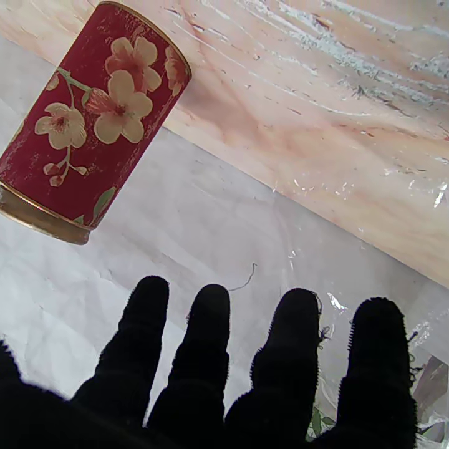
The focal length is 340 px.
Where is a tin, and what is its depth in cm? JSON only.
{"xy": [91, 121], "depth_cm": 27.6}
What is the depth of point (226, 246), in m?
0.506
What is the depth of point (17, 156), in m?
0.274
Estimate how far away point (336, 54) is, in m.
0.187
